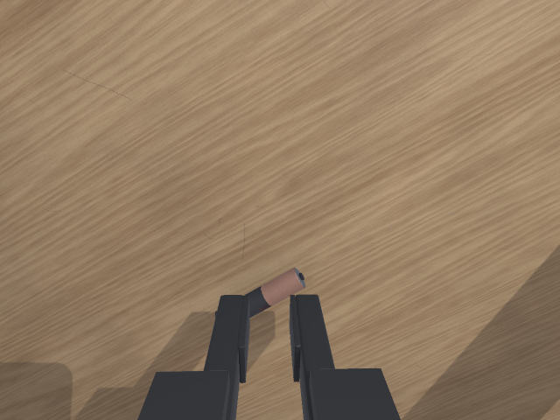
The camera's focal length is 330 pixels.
Prompt: What is the lateral distance, with direction, from the gripper tips to the spot at [22, 101]? Tell me briefly.
Response: Estimate: 0.094m to the left.

Prompt: How far is it from the fingertips to the battery near [275, 290]? Answer in a sentence.
Response: That's about 0.013m.

Prompt: Lateral offset, tool tip to the spot at [45, 19]? Answer in a sentence.
Response: It's 0.078m to the left.

Prompt: Hey, is the spot at [506, 21] within 0.3m of your fingertips right now? Write 1 for yes and 0 for no.
Response: 1

Prompt: Give the along-axis distance from the fingertip plane to the spot at [45, 19]. Tell me briefly.
Response: Around 0.025m forward.

